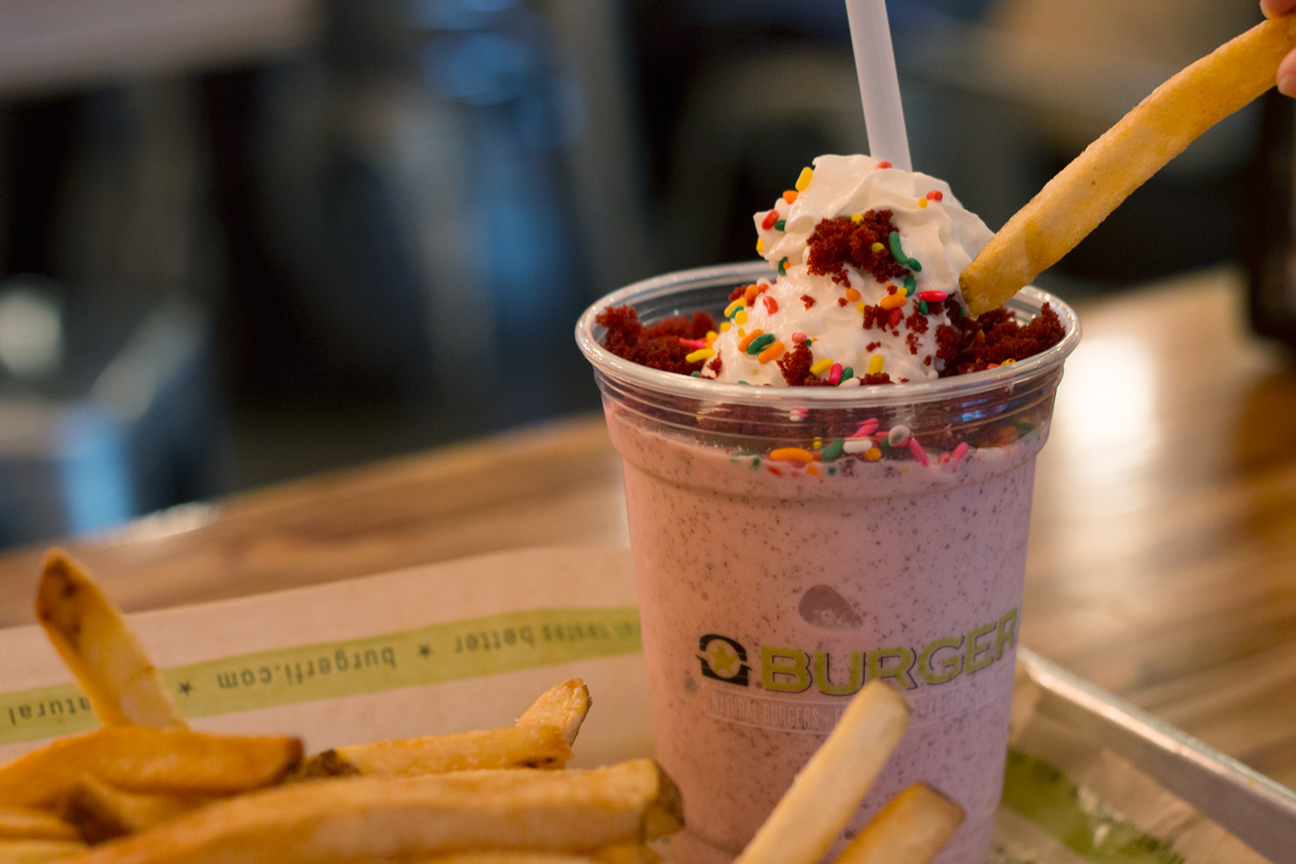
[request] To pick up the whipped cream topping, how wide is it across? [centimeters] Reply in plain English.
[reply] A grasp on the whipped cream topping requires a jaw opening of about 6.0 centimetres.
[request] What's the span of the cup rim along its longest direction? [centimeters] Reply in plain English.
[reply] The span of the cup rim along its longest direction is 9.3 centimetres.
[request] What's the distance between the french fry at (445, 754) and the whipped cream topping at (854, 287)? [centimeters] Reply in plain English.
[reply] The distance of the french fry at (445, 754) from the whipped cream topping at (854, 287) is about 12.1 centimetres.
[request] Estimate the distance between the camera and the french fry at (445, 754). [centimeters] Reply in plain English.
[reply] Measured from the camera, the french fry at (445, 754) is 32.0 centimetres away.
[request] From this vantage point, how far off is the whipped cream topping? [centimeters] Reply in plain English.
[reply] Seen from the camera, the whipped cream topping lies at a depth of 34.7 centimetres.
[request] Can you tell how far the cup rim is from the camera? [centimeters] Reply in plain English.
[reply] The cup rim appears at a camera distance of 31.8 centimetres.
